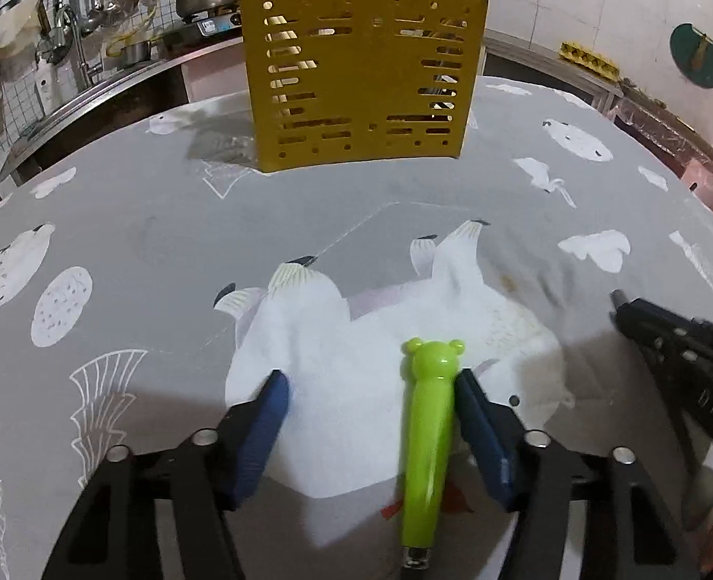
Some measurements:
1. What depth does the camera see the grey tablecloth at 162,215 at? I need it in mm.
180mm.
2. quick q: the yellow slotted holder at 364,74 under 300mm from the cam?
Yes.
3. Distance of pixel 559,304 from the lens? I need it in mm.
143mm.
